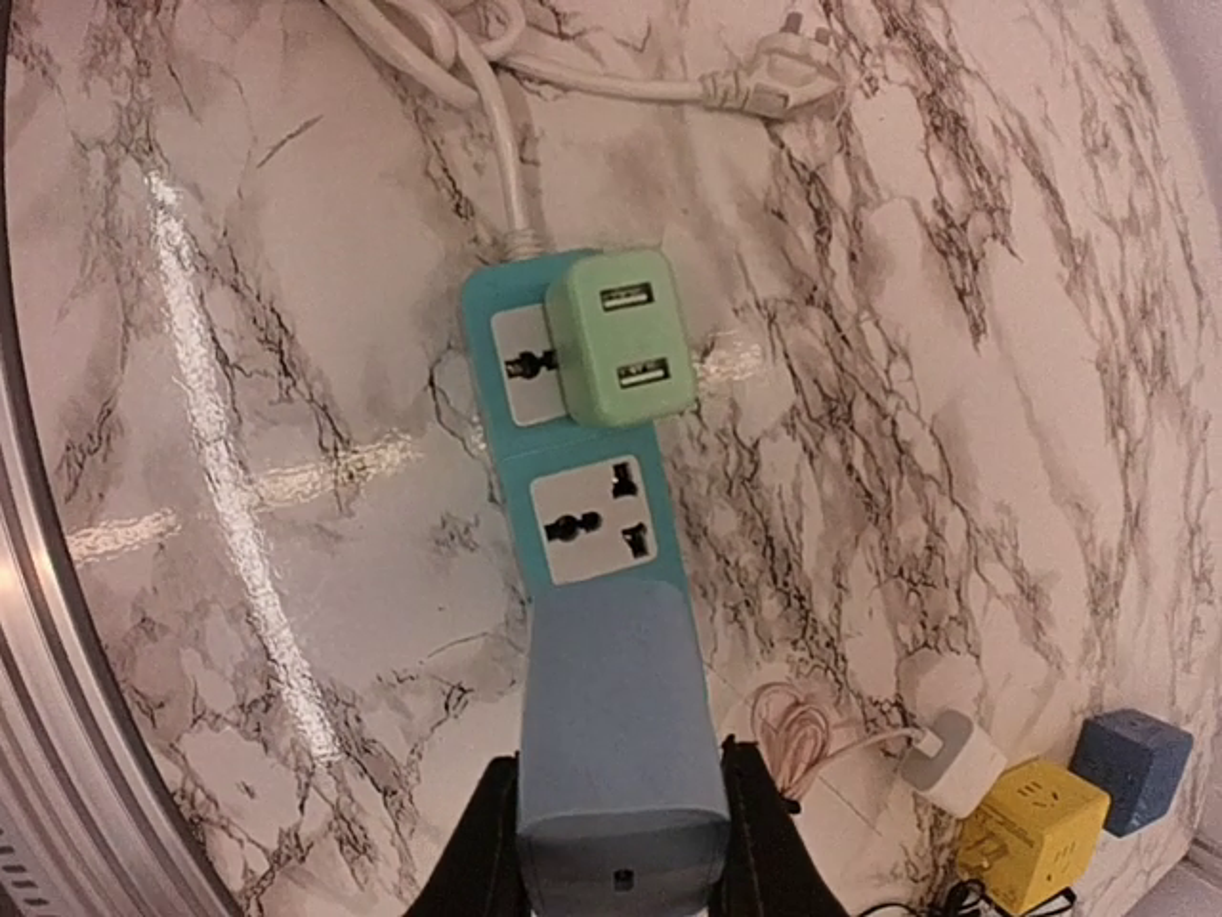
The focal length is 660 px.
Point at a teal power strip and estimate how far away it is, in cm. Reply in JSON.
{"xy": [573, 503], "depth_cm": 19.5}
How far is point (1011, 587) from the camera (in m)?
0.277
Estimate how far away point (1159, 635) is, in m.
0.321
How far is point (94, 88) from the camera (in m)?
0.173
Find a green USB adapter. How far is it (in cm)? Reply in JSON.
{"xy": [613, 339], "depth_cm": 14.8}
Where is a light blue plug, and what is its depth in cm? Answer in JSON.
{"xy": [621, 755], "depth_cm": 7.6}
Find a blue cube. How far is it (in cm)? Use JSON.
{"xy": [1129, 767], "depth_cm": 26.4}
